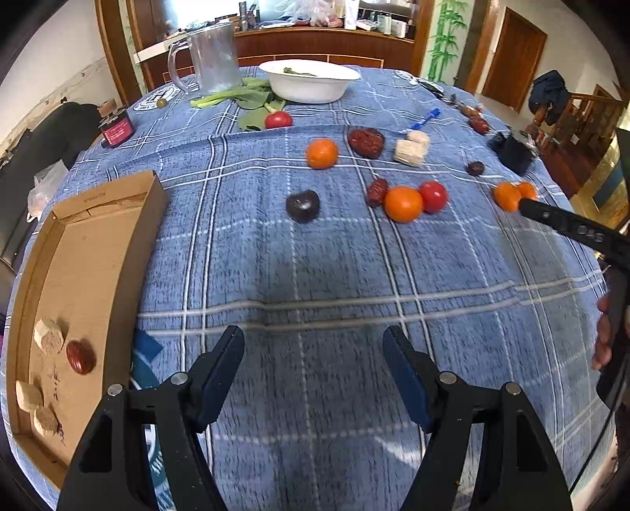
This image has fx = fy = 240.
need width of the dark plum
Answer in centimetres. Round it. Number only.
3
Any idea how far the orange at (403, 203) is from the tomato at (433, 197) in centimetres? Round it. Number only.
3
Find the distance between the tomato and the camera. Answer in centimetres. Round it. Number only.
18
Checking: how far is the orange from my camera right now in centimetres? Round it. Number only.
18
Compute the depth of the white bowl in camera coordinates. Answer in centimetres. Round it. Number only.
26
